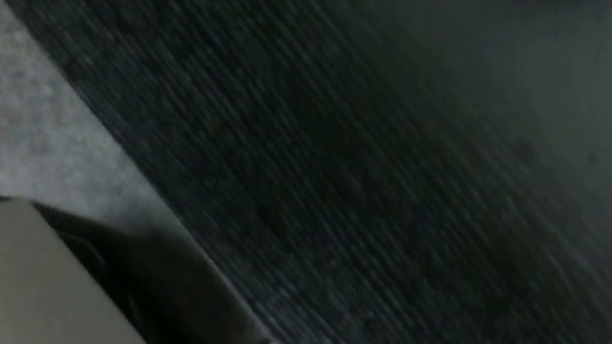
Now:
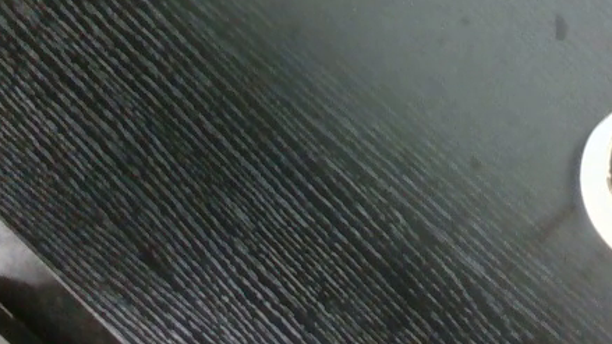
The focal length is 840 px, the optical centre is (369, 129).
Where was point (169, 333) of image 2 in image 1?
[277, 289]
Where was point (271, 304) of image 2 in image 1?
[376, 273]
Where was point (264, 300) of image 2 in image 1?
[370, 268]
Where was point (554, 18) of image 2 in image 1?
out of view
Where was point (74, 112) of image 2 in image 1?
[209, 66]
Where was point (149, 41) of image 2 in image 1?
[286, 5]
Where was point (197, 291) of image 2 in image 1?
[307, 252]
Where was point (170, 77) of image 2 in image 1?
[302, 42]
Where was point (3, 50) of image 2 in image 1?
[149, 2]
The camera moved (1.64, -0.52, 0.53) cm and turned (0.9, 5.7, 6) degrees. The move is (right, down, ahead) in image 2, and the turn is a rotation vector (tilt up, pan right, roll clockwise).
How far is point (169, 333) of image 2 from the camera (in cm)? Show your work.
Match in image 1: (277, 289)
Lens distortion: small
Without the rotation = (277, 289) rotated by (-0.9, -5.7, -6) degrees = (209, 319)
Parallax in x = 209 − 169 = 40 px
Pixels from centre = 209 − 369 = -160 px
Depth = (focal length × move right − pixels from centre × move ahead) ÷ parallax = (840 × 1.64 − (-160) × 0.53) ÷ 40 = (1377.6 − (-84.8)) ÷ 40 = 1462.4 ÷ 40 = 36.6 cm
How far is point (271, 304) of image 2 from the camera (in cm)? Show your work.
Match in image 1: (376, 273)
Lens distortion: small
Without the rotation = (376, 273) rotated by (-0.9, -5.7, -6) degrees = (308, 290)
Parallax in x = 308 − 271 = 37 px
Pixels from centre = 308 − 369 = -61 px
Depth = (focal length × move right − pixels from centre × move ahead) ÷ parallax = (840 × 1.64 − (-61) × 0.53) ÷ 37 = (1377.6 − (-32.33)) ÷ 37 = 1409.93 ÷ 37 = 38.1 cm
